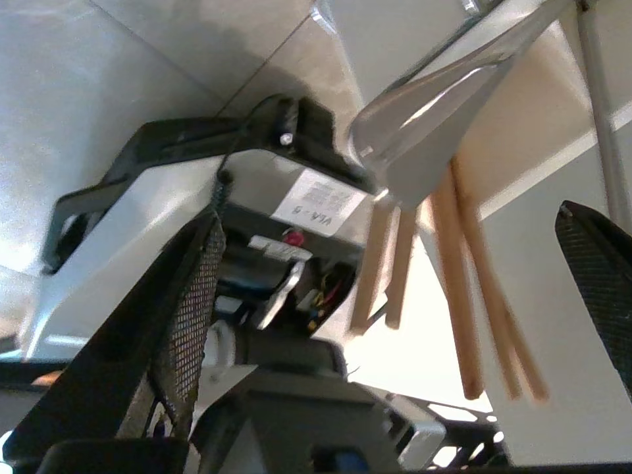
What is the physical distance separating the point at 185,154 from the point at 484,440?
0.55 m

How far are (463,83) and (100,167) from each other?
0.83m

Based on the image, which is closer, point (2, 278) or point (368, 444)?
point (368, 444)

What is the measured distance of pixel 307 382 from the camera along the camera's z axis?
47.9 cm

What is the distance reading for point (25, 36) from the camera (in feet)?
2.18

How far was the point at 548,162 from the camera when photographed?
0.19 m

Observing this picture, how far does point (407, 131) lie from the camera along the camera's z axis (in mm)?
132

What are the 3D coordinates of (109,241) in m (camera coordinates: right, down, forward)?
(-0.287, 0.007, 0.623)

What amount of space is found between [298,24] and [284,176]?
0.939 feet

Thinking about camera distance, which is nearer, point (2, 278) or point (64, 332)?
point (64, 332)

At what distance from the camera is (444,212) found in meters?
0.18

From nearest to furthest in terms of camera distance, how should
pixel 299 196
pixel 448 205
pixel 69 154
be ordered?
pixel 448 205 → pixel 299 196 → pixel 69 154

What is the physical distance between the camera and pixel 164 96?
745 millimetres

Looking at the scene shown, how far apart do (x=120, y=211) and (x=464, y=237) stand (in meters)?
0.54

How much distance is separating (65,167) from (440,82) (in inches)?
33.41

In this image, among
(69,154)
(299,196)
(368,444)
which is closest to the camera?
(368,444)

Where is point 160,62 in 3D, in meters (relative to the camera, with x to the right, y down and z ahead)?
(-0.246, -0.279, 0.707)

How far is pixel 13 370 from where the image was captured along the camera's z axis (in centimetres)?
34.9

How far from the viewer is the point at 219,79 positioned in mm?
735

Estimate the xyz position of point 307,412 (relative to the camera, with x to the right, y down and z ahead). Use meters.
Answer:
(-0.009, 0.181, 0.439)

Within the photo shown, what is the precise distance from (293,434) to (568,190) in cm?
33.4

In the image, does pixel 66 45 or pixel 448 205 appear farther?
pixel 66 45

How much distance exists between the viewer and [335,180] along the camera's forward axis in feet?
1.92
